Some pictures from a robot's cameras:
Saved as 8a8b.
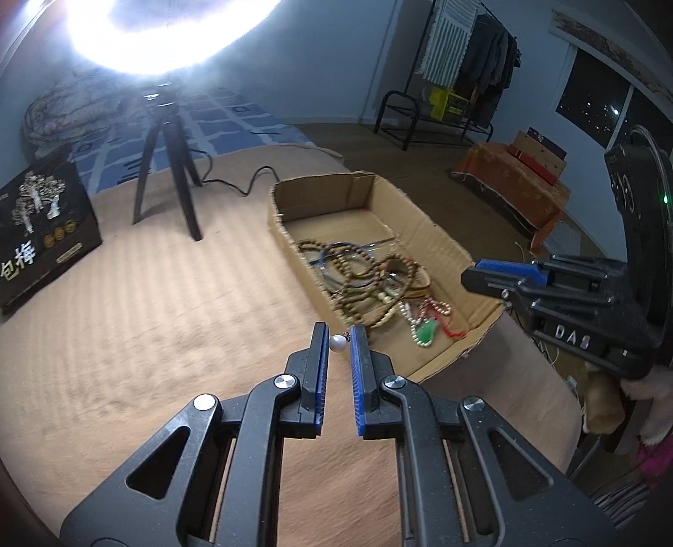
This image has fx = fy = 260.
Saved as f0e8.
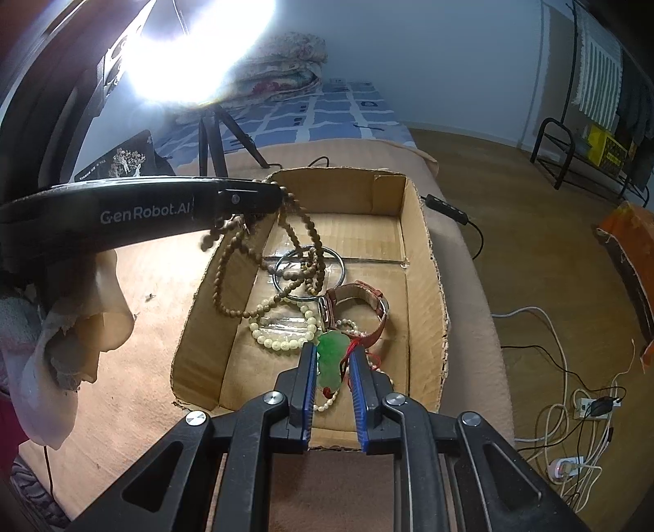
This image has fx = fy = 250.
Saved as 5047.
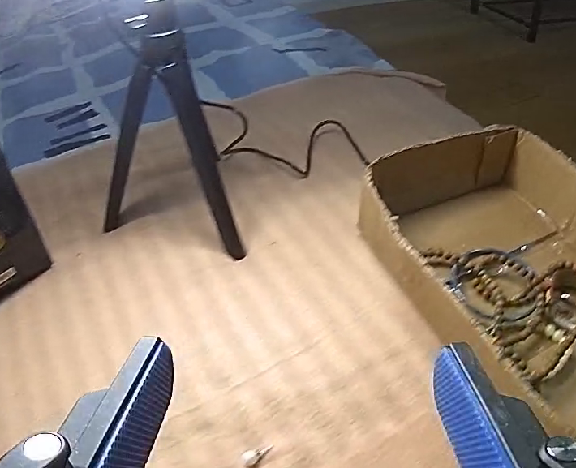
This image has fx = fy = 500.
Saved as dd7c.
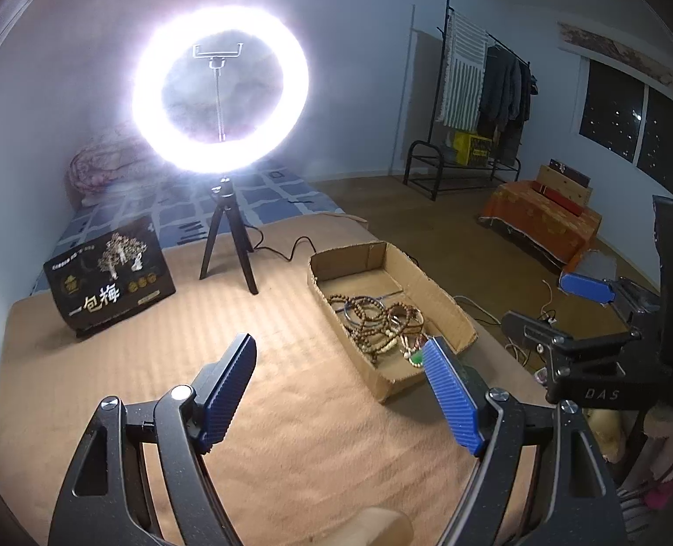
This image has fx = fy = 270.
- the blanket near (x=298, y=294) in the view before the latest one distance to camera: 36.3 centimeters
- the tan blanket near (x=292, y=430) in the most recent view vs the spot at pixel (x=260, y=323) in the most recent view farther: the spot at pixel (x=260, y=323) in the most recent view
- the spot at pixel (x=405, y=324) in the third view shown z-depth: 33.8 centimeters
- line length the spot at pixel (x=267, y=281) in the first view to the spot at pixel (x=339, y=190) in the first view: 16.7 centimeters
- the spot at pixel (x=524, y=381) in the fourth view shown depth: 34.3 centimeters
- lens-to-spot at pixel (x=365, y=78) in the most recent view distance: 158.3 centimeters
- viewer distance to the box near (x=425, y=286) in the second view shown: 19.0 centimeters
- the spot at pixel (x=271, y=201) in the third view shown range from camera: 44.0 centimeters
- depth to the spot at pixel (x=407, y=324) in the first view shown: 26.6 centimeters
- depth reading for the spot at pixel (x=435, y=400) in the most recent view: 32.5 centimeters
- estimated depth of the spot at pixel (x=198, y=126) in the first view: 60.7 centimeters
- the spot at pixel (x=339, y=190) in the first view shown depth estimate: 35.5 centimeters
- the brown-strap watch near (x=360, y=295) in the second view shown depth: 22.8 centimeters
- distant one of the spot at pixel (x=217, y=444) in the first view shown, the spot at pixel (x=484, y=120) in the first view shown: the spot at pixel (x=484, y=120) in the first view shown
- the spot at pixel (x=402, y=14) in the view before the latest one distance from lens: 178.9 centimeters
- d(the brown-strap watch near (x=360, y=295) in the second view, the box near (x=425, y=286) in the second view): 6.2 centimeters
